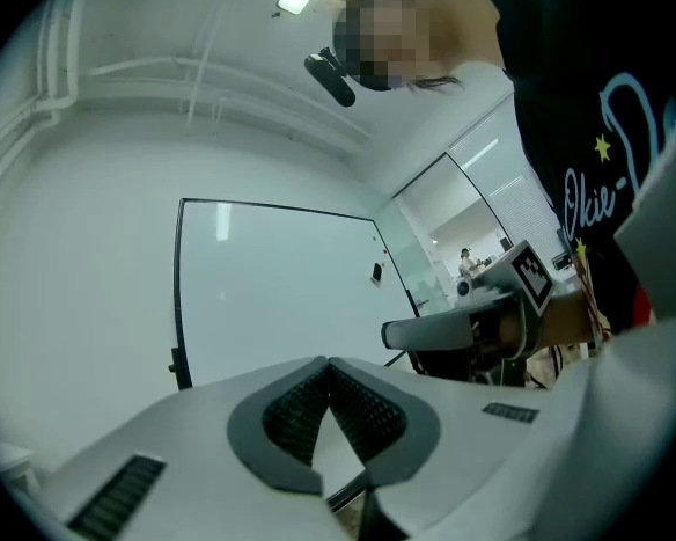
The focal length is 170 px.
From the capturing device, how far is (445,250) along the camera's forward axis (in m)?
2.081

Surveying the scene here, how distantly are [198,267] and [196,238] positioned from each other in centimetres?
10.1

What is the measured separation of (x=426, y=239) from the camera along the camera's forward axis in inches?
78.65

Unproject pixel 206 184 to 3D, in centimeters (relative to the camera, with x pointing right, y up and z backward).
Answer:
(-79.8, 52.9, -84.1)

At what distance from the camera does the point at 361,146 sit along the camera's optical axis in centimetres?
199.6

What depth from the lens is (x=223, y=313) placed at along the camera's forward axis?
41.7 centimetres

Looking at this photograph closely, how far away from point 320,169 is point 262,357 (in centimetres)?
185.2

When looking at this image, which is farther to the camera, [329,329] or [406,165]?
[406,165]

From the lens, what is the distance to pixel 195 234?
0.441 m

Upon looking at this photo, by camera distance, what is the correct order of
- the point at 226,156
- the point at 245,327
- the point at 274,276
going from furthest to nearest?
the point at 226,156 → the point at 274,276 → the point at 245,327

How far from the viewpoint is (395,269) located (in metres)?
1.029

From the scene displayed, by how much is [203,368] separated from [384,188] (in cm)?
230.9

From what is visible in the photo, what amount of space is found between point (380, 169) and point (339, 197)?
837 mm

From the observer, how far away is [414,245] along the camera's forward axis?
1.703 meters

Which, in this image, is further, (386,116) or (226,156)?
(386,116)

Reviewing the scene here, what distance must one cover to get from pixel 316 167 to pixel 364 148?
823 mm

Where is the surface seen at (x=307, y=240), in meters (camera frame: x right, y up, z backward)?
(-0.126, 0.125, -0.705)

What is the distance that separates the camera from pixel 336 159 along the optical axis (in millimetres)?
2128

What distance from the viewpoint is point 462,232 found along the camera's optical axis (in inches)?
71.94

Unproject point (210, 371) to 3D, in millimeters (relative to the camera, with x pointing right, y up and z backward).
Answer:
(-315, -254, -336)

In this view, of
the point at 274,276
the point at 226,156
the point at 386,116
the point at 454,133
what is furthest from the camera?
the point at 386,116

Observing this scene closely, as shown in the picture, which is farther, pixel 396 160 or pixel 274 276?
pixel 396 160

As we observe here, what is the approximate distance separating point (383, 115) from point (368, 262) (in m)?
2.043
